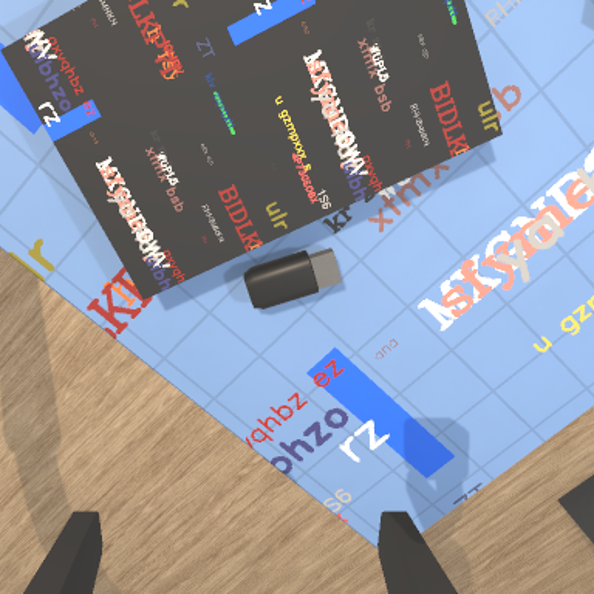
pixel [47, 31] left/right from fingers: left 0.096 m
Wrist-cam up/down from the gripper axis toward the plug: up
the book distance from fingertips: 0.206 m
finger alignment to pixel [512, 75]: right 0.154 m, up 0.124 m
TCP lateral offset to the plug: right 0.032 m
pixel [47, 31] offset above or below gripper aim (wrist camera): up 0.142 m
